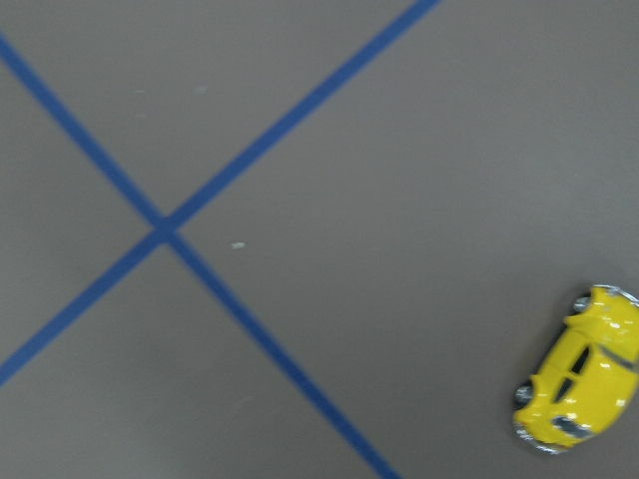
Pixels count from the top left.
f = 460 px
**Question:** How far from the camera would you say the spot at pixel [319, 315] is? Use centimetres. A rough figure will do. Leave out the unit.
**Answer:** 30

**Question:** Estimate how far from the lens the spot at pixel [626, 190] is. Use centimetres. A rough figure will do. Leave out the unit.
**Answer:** 31

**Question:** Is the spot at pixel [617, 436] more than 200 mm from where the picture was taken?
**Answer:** yes

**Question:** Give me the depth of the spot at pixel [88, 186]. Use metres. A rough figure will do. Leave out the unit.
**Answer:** 0.29

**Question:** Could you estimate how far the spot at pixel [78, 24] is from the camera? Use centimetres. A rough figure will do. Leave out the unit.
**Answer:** 28

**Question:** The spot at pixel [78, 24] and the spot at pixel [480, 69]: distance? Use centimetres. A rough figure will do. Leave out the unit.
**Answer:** 25

